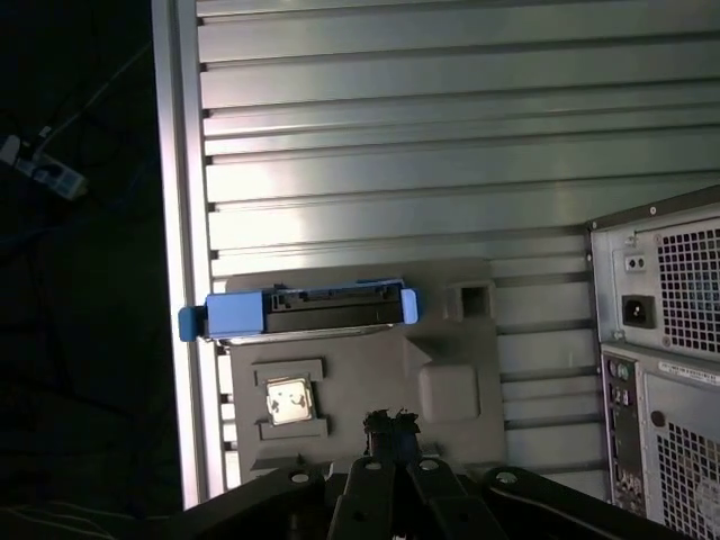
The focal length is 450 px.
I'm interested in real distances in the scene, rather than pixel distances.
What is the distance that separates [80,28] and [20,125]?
12.05 inches

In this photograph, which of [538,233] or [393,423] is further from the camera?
[538,233]

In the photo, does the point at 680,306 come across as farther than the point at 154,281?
No

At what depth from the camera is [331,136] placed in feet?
1.22

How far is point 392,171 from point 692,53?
279 millimetres

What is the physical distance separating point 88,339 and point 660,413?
4.153 feet

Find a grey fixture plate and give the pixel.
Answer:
(449, 378)

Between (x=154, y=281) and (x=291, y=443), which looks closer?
(x=291, y=443)

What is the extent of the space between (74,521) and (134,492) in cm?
17.4

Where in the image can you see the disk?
(298,312)

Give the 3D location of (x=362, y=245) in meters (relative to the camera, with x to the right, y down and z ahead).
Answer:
(0.003, -0.024, 0.370)

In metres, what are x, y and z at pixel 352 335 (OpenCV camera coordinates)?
(-0.006, 0.048, 0.357)

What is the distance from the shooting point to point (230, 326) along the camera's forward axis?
0.21m

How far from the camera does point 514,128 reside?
37.4cm

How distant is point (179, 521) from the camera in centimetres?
8.7

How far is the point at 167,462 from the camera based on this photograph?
1169 mm

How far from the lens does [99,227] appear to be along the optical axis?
1.17 meters

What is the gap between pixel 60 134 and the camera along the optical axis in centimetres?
117.7

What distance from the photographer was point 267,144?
0.37m
